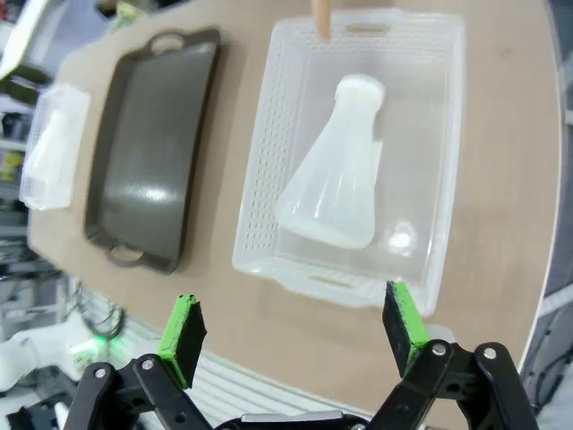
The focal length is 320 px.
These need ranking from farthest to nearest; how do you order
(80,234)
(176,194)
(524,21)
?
(80,234) → (176,194) → (524,21)

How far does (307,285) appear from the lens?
320mm

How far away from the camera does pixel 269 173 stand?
37.4 centimetres

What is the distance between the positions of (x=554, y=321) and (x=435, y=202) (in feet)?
3.535

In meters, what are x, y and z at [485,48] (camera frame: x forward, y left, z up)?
(0.298, -0.238, 0.209)

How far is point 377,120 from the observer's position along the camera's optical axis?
0.360 m

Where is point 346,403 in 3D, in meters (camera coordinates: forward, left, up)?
(0.370, -0.075, -0.232)

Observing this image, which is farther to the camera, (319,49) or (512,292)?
(319,49)

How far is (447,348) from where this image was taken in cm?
11.3

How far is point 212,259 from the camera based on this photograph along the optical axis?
1.503ft

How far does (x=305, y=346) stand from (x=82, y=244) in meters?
0.533

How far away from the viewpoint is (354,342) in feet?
1.209

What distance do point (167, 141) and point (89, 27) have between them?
3082 mm

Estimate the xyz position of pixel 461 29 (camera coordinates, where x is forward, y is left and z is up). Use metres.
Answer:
(0.248, -0.172, 0.192)

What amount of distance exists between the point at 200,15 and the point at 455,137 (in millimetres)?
491

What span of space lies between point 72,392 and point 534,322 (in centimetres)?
325.1

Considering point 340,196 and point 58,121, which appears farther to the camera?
point 58,121

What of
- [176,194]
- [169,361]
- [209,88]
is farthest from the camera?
[176,194]

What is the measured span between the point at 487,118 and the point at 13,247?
2807 millimetres

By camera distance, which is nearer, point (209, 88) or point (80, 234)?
point (209, 88)

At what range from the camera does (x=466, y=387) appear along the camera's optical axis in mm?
101

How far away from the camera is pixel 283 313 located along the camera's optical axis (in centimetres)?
41.0

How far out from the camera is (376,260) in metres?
0.358
